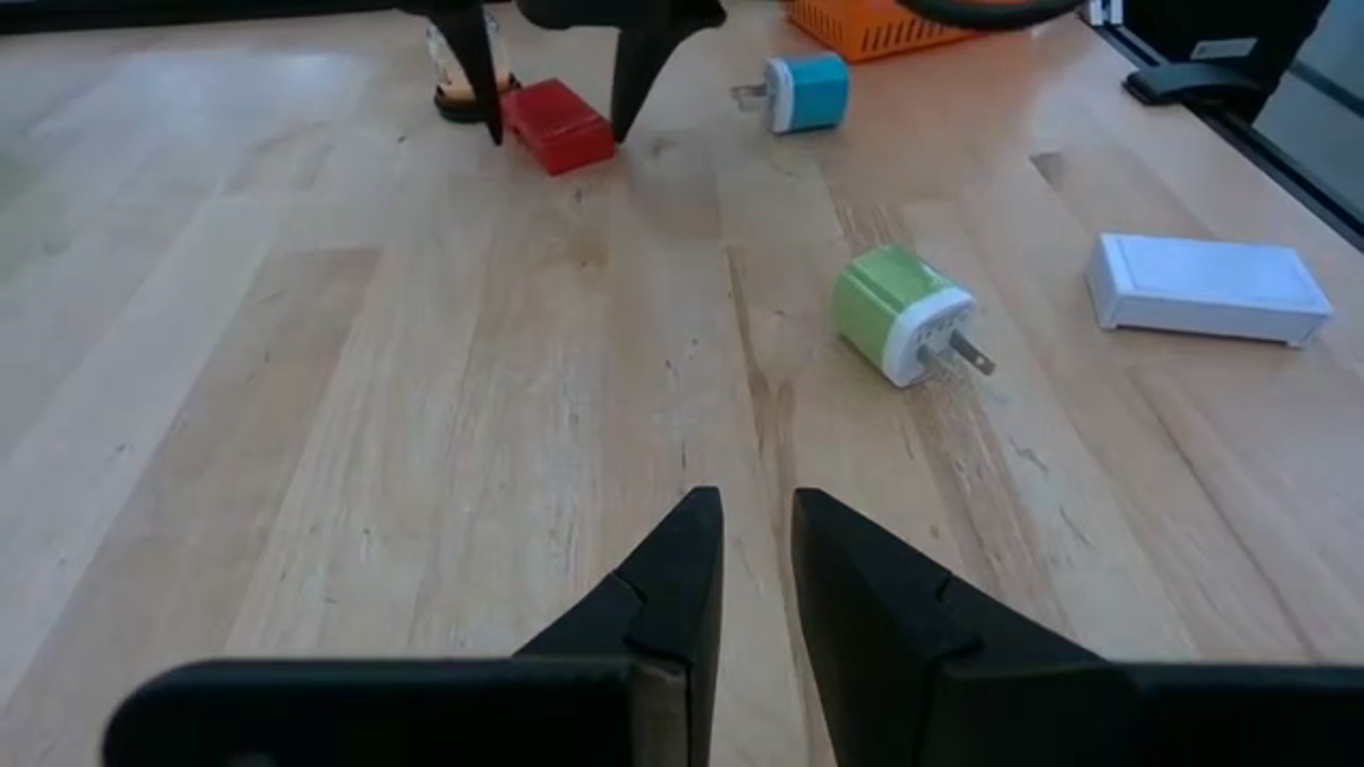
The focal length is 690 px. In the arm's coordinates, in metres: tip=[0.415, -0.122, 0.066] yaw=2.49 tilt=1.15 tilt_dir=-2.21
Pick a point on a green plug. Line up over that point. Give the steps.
Green plug: at (906, 312)
Where the gripper would land: (738, 689)
Offset right in the picture ≈ 0.053 m
Offset up in the picture ≈ 0.094 m
Picture right, in the arm's axes = (cos(yaw), sin(yaw)) = (cos(2.49), sin(2.49)) = (-0.795, 0.606)
Picture up, in the arm's axes = (-sin(yaw), cos(yaw)) = (-0.606, -0.795)
Move = offset right × picture right + offset up × picture up = 0.053 × (-0.795, 0.606) + 0.094 × (-0.606, -0.795) = (-0.099, -0.043) m
Target = tip + move = (0.415, -0.122) + (-0.099, -0.043) = (0.316, -0.165) m
Length of the move = √((-0.099)² + (-0.043)²) = 0.108 m
Lined up before the move (within 0.02 m)? 0.108 ≥ 0.02, so no
